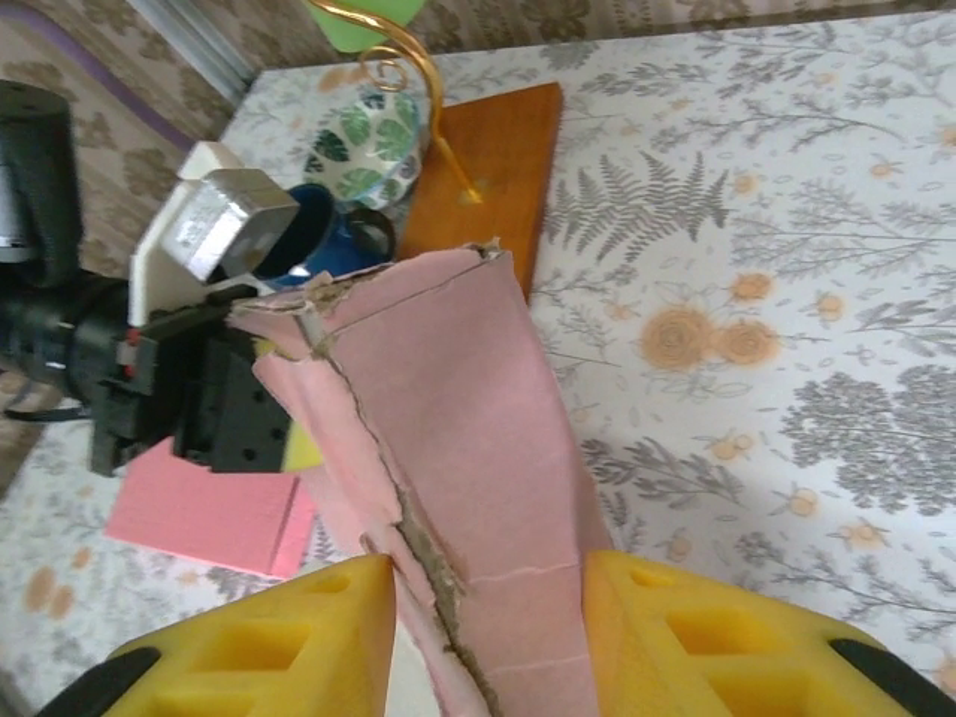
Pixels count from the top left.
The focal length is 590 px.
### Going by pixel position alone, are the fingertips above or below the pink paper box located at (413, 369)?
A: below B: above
A: below

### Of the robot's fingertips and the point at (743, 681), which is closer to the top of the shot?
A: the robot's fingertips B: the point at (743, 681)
A: the robot's fingertips

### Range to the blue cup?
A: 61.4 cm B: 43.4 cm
B: 43.4 cm

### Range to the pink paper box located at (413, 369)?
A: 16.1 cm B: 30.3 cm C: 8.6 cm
C: 8.6 cm

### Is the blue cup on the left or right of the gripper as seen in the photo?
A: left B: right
A: left

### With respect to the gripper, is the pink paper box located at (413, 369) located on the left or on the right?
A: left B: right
A: left

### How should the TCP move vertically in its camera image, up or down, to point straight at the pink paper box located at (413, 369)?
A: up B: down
A: up

